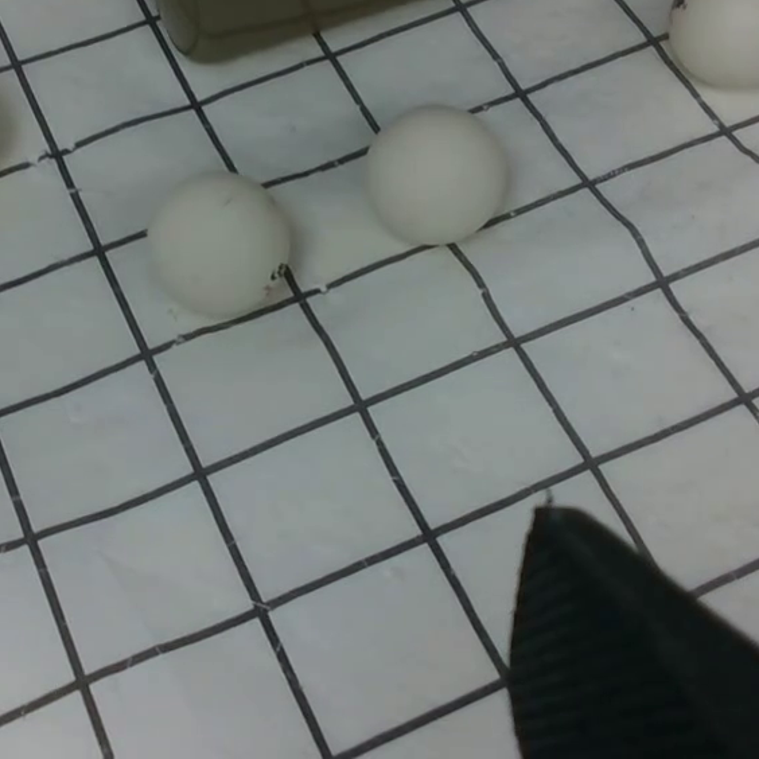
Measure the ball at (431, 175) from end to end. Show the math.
True span: about 4.0 cm
Endpoints: (366, 175), (508, 175)
Span in the image = 508 - 366 = 142 px
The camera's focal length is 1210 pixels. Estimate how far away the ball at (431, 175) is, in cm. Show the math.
Distance = focal length * true span / span in the image = 1210 * 4.0 / 142 = 34.1 cm
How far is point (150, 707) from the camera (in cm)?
29.9
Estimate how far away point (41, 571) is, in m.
0.316
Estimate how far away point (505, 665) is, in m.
0.301
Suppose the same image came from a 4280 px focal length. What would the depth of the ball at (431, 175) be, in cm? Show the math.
Distance = focal length * true span / span in the image = 4280 * 4.0 / 142 = 120.6 cm
